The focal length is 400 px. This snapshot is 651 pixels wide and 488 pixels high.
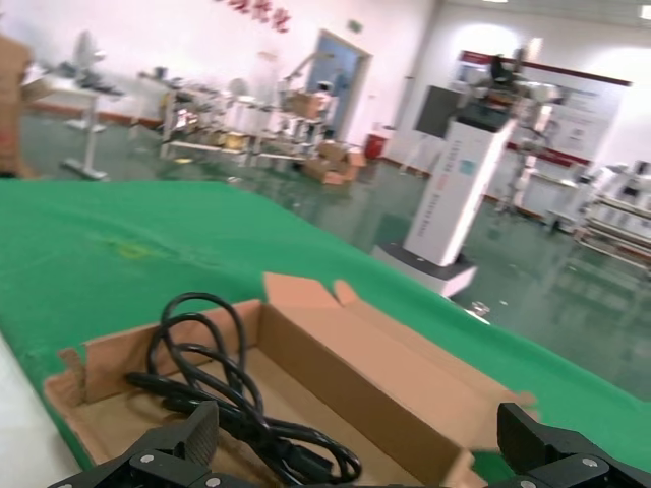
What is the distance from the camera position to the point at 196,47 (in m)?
4.566

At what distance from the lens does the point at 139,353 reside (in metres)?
0.322

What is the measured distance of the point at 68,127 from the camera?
4.278 metres

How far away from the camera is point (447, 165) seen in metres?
2.320

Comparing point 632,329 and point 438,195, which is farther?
point 632,329

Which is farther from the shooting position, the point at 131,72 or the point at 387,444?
the point at 131,72

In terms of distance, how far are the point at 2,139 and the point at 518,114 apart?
2.513 metres

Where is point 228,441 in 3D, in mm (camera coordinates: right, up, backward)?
(-77, -152, -308)

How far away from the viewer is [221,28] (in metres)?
4.654

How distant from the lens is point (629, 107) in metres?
5.315

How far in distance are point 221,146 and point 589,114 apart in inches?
197.60

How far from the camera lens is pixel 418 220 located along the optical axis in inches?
96.60

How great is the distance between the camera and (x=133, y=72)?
4.244 m

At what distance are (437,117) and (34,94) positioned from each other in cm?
469.9

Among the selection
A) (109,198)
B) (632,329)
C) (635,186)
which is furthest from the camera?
(635,186)

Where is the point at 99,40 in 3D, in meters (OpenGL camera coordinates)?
(-2.277, 2.059, -3.927)

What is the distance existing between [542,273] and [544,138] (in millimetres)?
1974
